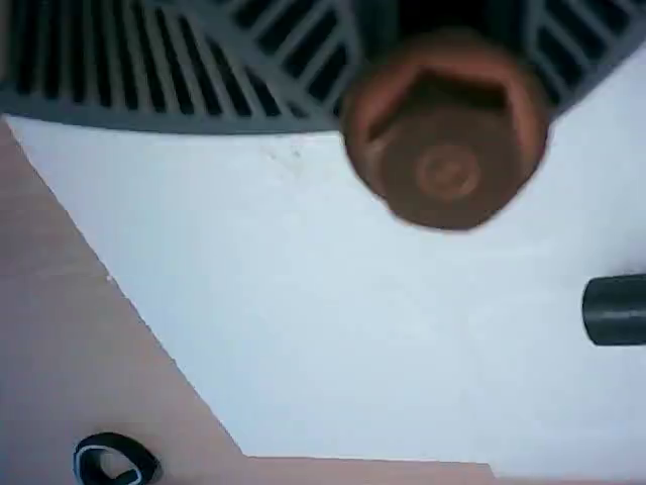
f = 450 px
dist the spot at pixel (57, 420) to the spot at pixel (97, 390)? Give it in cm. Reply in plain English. I'd say 1.7 cm.
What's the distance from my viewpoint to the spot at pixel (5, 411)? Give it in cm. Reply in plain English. 17.0 cm or so.
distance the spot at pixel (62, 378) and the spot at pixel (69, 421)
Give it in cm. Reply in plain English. I'd say 1.8 cm.
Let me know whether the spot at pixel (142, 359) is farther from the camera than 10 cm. Yes.
